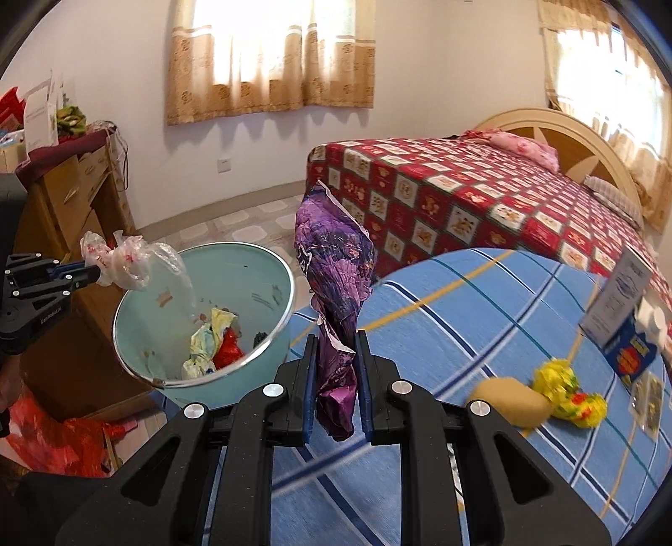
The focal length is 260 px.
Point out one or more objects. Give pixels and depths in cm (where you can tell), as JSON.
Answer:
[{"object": "blue box", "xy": [633, 357]}, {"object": "bin", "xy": [268, 335]}, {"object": "crumpled purple foil wrapper", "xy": [336, 261], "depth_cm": 11.0}, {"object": "tan sponge-like block", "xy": [510, 401], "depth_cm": 13.4}, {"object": "yellow crumpled wrapper", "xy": [571, 390]}, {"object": "white carton", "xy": [617, 302]}]

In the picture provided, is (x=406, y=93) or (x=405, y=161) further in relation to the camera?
(x=406, y=93)

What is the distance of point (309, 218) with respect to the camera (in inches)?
4.66

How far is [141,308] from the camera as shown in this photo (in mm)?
267

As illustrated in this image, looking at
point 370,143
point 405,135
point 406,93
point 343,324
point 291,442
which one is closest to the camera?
point 291,442

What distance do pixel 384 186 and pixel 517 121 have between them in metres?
2.03

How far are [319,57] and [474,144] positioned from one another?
1190mm

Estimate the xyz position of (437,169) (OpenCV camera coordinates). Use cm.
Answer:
(31.3, -31.6, 68.4)

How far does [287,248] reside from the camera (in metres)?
1.38

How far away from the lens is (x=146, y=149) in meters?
1.08

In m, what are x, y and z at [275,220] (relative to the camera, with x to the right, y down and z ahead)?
(-0.366, -0.352, 1.609)

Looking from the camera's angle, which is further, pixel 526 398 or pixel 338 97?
pixel 338 97

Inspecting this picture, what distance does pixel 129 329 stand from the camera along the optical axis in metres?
0.23

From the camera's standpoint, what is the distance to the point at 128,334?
0.22 metres

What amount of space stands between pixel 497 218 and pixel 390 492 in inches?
22.77

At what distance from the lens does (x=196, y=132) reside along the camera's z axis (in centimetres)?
123.3

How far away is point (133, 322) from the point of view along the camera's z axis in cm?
24.3

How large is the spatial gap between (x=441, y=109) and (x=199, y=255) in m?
2.84
